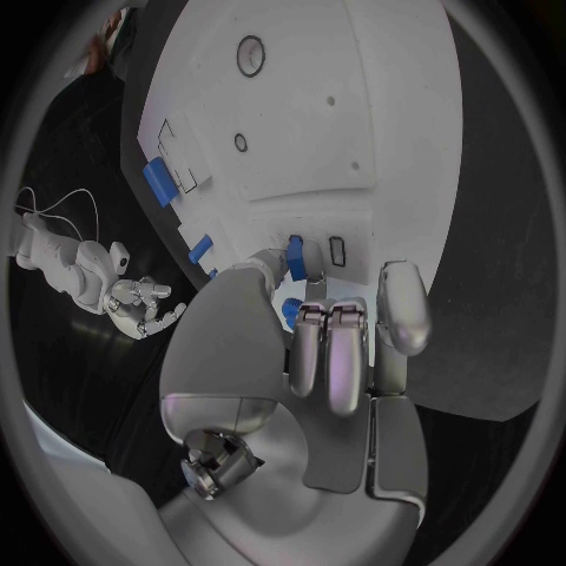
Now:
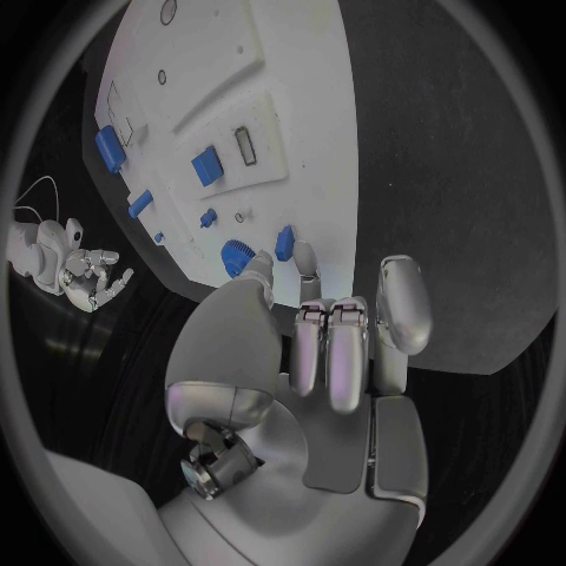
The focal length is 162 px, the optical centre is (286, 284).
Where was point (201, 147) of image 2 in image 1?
[284, 232]
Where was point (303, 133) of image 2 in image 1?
[393, 256]
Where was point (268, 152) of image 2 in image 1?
[358, 264]
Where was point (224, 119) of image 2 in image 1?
[320, 222]
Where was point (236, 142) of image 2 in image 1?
[328, 244]
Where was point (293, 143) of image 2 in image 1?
[381, 259]
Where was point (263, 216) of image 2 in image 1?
[335, 296]
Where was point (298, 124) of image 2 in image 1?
[391, 248]
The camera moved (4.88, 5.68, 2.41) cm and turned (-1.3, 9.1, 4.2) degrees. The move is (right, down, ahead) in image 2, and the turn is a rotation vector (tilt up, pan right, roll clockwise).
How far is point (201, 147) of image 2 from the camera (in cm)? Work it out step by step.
Same point in image 1: (284, 232)
Lens distortion: too large to triangulate
Depth by eye: about 10.9 cm
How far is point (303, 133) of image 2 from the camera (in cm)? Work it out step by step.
Same point in image 1: (393, 256)
Lens distortion: too large to triangulate
Depth by eye: about 9.0 cm
